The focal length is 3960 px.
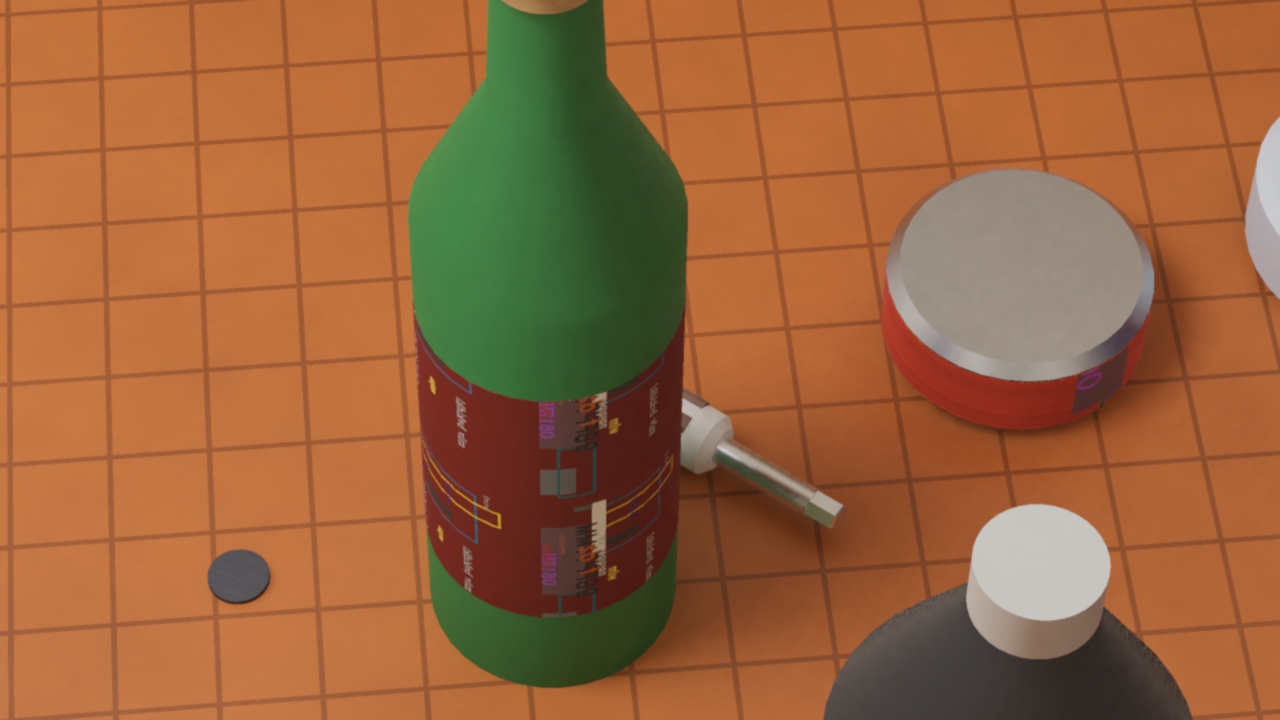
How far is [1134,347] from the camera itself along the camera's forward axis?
1250 millimetres

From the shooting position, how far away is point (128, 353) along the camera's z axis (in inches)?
50.10

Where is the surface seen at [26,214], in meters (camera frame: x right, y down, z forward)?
(-0.202, -0.048, 1.305)

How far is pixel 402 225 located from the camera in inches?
51.35

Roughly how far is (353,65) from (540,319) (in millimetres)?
316

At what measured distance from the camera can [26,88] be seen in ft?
4.386

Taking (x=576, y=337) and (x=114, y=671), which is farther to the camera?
(x=114, y=671)

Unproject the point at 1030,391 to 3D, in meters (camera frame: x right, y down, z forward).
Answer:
(0.122, 0.010, 1.236)

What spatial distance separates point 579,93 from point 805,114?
33.0 centimetres

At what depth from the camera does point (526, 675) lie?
47.09 inches

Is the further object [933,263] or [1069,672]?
[933,263]

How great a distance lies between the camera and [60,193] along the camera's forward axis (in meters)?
1.311

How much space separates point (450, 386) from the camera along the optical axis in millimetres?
1092

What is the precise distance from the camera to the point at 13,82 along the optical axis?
4.391 ft

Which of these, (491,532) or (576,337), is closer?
(576,337)

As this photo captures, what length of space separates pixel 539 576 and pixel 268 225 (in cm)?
20.9

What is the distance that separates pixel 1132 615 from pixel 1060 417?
2.80 inches

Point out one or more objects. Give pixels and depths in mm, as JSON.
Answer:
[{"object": "coin", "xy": [238, 576], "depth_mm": 1221}]
